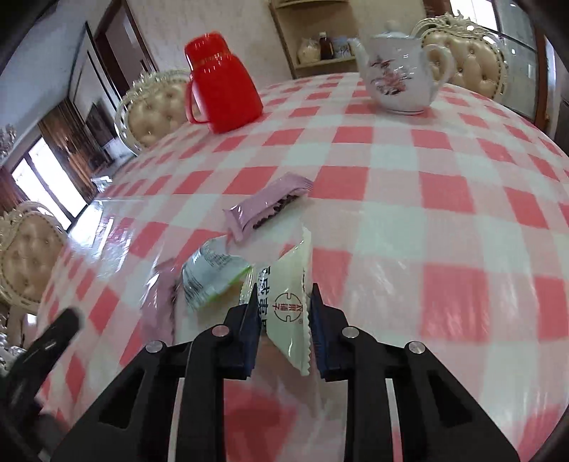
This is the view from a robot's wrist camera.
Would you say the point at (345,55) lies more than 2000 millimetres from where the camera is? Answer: no
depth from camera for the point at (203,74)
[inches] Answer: Around 12.9 inches.
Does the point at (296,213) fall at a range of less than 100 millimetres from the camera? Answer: no
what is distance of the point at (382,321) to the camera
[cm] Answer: Roughly 11.9 centimetres.
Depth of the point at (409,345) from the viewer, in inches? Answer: About 2.5 inches.
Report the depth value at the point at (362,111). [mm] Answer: It's about 327 millimetres away.
